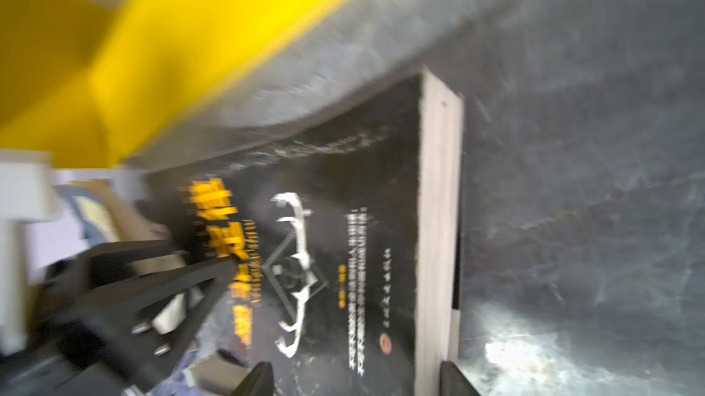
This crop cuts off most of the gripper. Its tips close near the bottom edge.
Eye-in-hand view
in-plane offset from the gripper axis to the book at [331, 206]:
Left: 0.7 cm, then up: 4.2 cm.
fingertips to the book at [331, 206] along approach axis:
4.7 cm.
